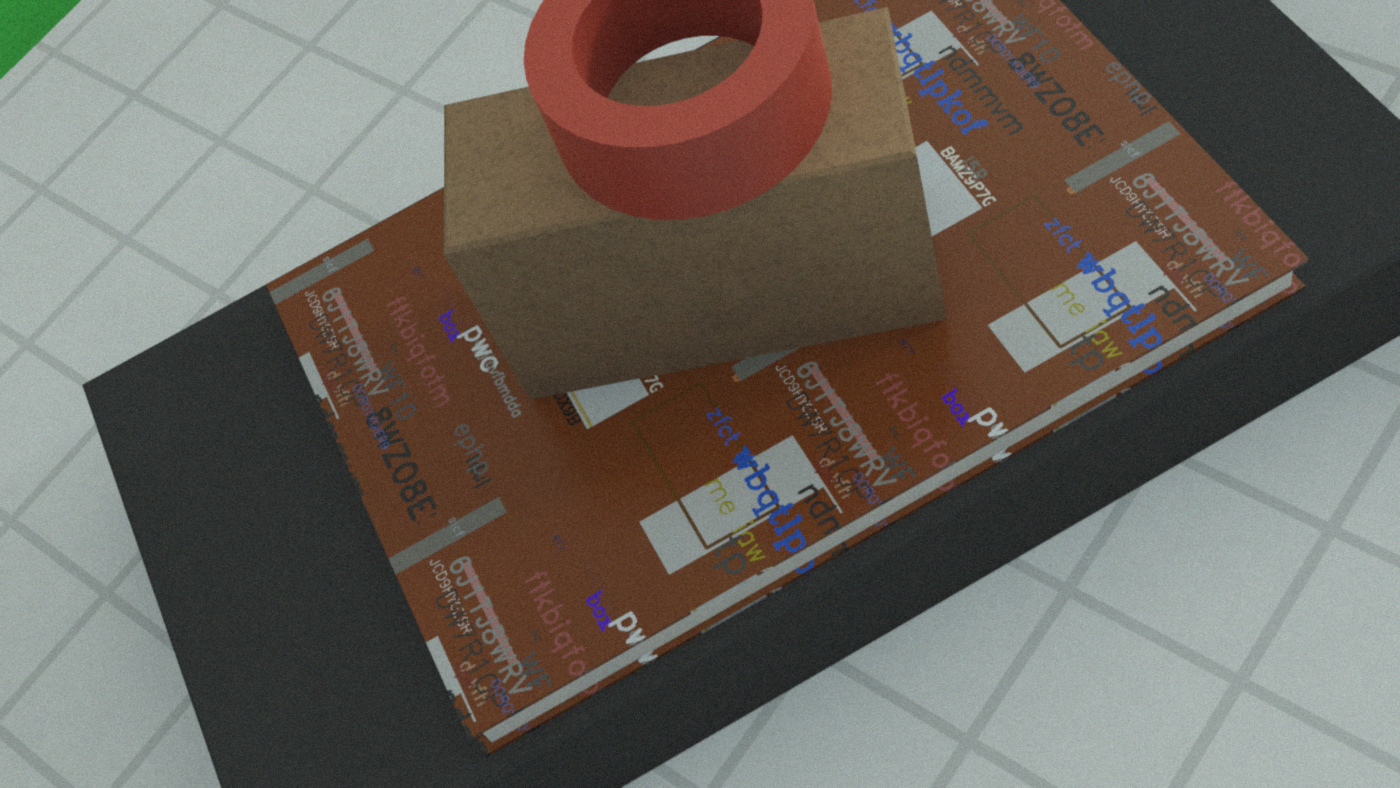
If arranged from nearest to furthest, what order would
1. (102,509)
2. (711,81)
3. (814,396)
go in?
(711,81) < (814,396) < (102,509)

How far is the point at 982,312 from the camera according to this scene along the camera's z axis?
0.318 metres

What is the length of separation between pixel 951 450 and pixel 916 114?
0.258 ft

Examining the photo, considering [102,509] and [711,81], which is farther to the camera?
[102,509]

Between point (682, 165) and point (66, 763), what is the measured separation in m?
0.196

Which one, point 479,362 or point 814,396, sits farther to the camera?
point 479,362

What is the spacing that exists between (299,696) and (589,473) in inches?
2.70

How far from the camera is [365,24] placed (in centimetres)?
45.8

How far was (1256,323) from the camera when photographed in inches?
12.39

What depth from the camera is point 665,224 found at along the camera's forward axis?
0.942ft

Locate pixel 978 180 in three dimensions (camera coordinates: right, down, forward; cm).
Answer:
(5.5, -4.2, 33.4)

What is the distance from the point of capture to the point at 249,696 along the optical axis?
321 millimetres

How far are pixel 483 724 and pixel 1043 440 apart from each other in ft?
0.371

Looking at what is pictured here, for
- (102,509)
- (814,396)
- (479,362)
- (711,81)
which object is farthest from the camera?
(102,509)

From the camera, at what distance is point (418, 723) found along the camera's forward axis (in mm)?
311

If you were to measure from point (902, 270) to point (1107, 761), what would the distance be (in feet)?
0.320

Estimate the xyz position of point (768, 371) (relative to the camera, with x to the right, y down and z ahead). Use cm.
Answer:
(1.3, -0.4, 32.1)

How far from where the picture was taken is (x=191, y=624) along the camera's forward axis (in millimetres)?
333

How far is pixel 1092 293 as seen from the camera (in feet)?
1.032

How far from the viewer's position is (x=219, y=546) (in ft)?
1.118

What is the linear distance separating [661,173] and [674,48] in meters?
0.166

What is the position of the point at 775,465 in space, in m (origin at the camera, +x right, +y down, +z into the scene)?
(0.014, 0.013, 0.311)

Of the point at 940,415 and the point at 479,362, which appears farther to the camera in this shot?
the point at 479,362
